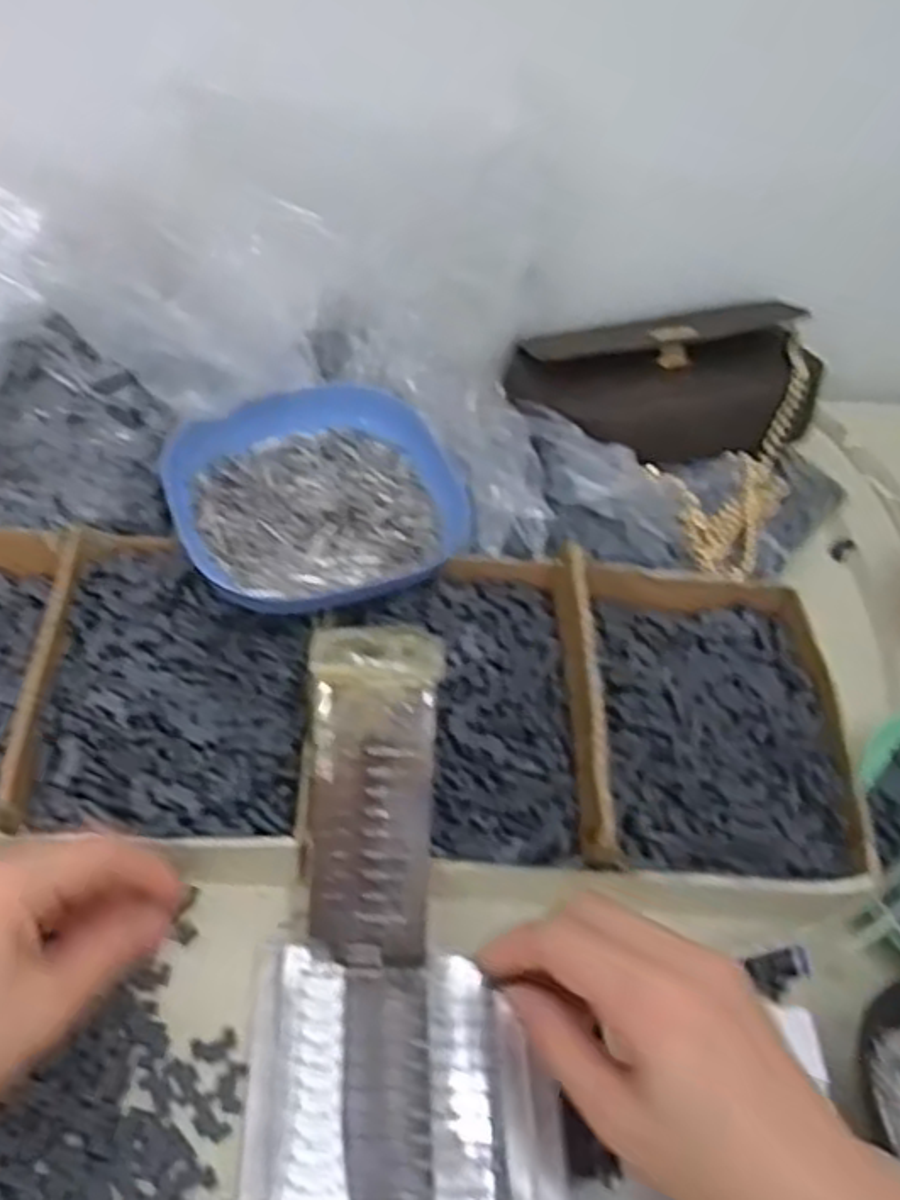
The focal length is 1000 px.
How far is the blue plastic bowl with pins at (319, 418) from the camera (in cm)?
52.2
